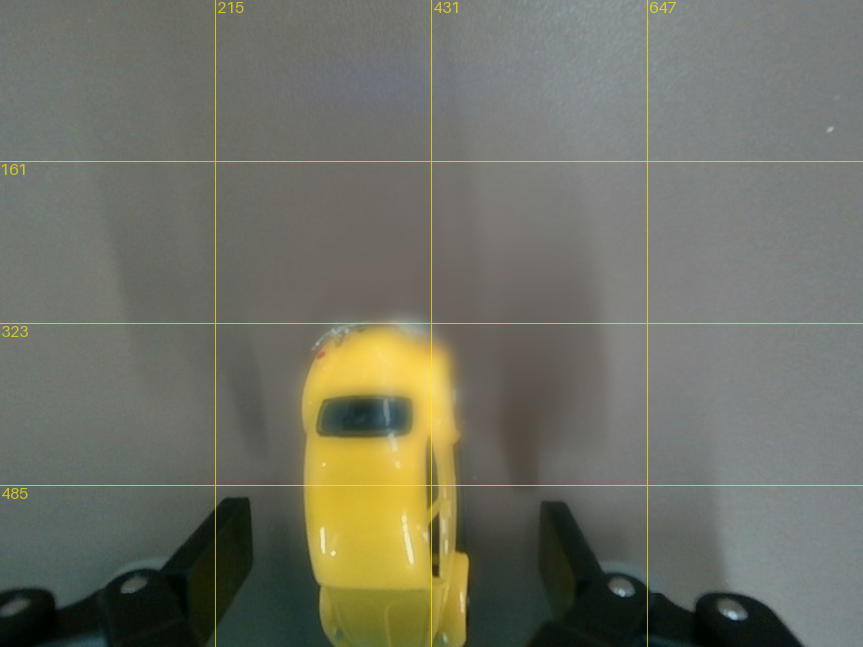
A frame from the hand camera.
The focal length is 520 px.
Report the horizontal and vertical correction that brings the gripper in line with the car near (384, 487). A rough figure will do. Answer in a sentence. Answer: The planar move that aligns the end effector with the car near (384, 487) is 0 centimeters to the left and 2 centimeters up.
